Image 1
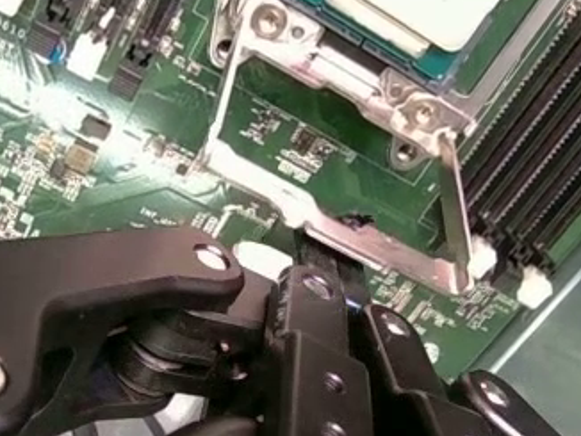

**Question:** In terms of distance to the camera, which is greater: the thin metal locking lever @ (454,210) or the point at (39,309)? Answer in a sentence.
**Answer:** It's the thin metal locking lever @ (454,210).

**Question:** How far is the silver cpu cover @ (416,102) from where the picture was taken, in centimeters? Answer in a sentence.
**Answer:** The silver cpu cover @ (416,102) sits about 18 centimeters away.

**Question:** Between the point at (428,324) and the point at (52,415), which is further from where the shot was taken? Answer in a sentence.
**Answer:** The point at (428,324) is further.

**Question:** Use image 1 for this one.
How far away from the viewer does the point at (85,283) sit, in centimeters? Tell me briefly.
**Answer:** Roughly 9 centimeters.

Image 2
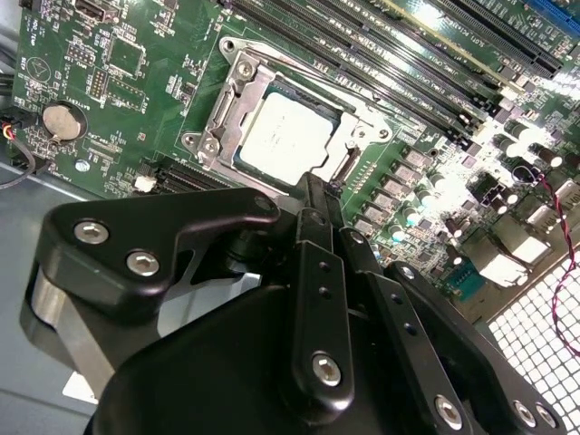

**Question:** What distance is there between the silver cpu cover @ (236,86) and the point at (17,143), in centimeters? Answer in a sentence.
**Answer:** It comes to 12 centimeters.

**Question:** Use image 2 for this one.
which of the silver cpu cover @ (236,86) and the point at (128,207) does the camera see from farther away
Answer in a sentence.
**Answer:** That would be the silver cpu cover @ (236,86).

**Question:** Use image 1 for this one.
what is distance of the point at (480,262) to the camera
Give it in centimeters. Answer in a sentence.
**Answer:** The point at (480,262) sits about 19 centimeters away.

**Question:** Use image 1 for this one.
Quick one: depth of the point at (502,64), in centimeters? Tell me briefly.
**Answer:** 19 centimeters, roughly.

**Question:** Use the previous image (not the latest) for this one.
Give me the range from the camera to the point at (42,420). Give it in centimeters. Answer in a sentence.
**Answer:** The depth is 9 centimeters.

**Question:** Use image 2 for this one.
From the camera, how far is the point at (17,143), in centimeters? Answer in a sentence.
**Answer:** The depth is 19 centimeters.

